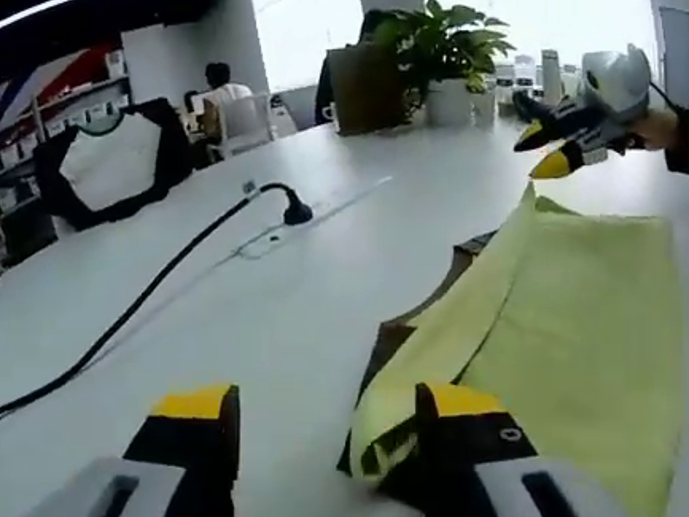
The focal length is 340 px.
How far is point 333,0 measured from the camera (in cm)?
260.5

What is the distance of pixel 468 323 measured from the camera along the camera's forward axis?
0.206 m

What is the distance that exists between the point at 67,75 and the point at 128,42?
1.039 metres

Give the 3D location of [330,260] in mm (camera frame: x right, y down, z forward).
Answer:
(-14, 2, 329)

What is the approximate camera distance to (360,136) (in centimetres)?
85.6

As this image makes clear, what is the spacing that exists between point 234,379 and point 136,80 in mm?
5164

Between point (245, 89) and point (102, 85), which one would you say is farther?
point (102, 85)

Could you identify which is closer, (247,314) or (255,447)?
(255,447)

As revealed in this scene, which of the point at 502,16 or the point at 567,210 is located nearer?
the point at 567,210

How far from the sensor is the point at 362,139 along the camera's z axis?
2.695 ft

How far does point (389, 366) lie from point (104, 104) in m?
5.082

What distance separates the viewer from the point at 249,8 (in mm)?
3323

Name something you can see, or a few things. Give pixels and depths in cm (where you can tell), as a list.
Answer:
- yellow-green garment [575, 322]: 19.0 cm
- white table [177, 322]: 27.6 cm
- brown template [403, 333]
- potted plant [444, 48]: 70.9 cm

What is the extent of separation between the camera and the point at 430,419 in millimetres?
91

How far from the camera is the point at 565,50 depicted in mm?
1584

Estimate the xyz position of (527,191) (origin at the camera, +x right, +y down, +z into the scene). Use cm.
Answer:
(21.4, -7.5, 34.3)

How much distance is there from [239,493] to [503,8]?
8.984 ft

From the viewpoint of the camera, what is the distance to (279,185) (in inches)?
15.31
